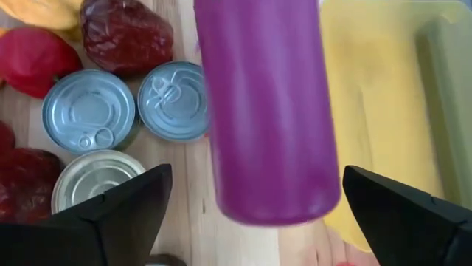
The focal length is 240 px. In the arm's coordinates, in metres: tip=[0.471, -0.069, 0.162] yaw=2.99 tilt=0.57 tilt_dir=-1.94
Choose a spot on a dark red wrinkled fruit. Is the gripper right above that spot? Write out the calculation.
Dark red wrinkled fruit: pixel (128, 39)
Spot straight below the gripper: (259, 174)
Gap right in the picture ≈ -0.098 m
Gap up in the picture ≈ 0.127 m
Picture right, in the arm's axes = (cos(yaw), sin(yaw)) = (cos(2.99), sin(2.99)) = (-0.989, 0.151)
Picture up, in the arm's axes = (-sin(yaw), cos(yaw)) = (-0.151, -0.989)
Move = gap right × picture right + gap up × picture up = -0.098 × (-0.989, 0.151) + 0.127 × (-0.151, -0.989) = (0.078, -0.140) m
Target = tip + move = (0.471, -0.069) + (0.078, -0.140) = (0.549, -0.209) m
Distance to move = √(0.078² + (-0.140)²) = 0.160 m
Lined up (within 0.02 m)? 0.160 ≥ 0.02, so no
